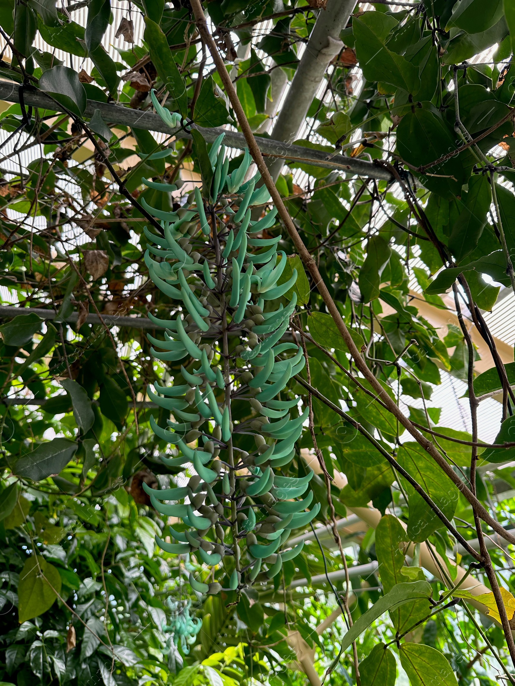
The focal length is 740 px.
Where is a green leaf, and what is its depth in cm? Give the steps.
Position in the image: (396, 571)
Endpoints: (384, 517), (408, 627)
Size in the image = sqrt((408 - 384)**2 + (627 - 517)**2) = 113 px
True size ~ 15.6 cm
Depth = focal length * true size / size in the image = 740 * 15.6 / 113 = 102.2 cm
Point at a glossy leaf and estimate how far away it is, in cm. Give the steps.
Position in the image: (430, 486)
Endpoints: (417, 443), (433, 532)
Size in the image = sqrt((433 - 417)**2 + (532 - 443)**2) = 90 px
True size ~ 12.5 cm
Depth = focal length * true size / size in the image = 740 * 12.5 / 90 = 102.8 cm
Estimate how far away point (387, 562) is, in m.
1.02
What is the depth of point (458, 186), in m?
1.01
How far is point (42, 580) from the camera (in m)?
1.23
